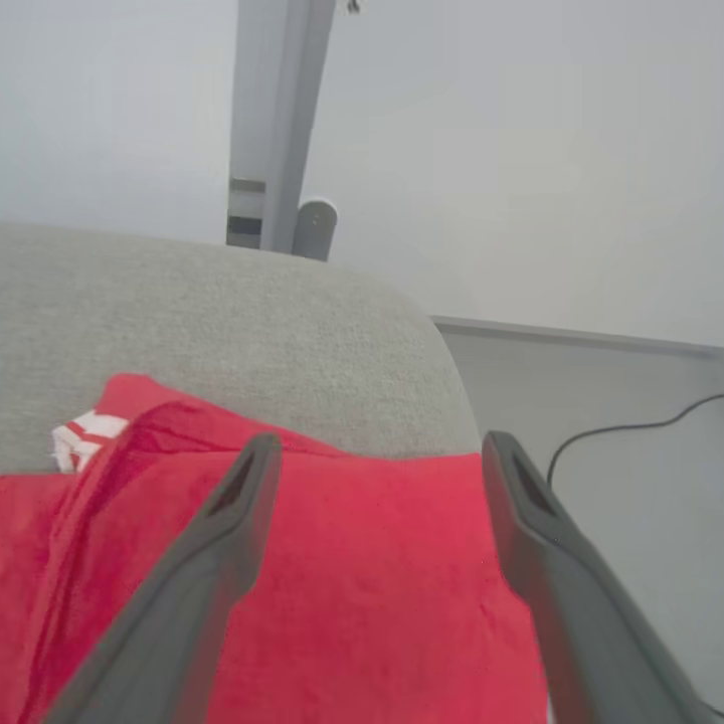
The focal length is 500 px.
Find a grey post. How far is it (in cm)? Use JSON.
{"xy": [273, 121], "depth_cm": 43.5}
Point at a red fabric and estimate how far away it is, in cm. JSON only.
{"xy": [378, 593], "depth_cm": 20.1}
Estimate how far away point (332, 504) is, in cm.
21.7
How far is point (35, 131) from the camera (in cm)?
38.0
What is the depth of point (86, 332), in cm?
27.8
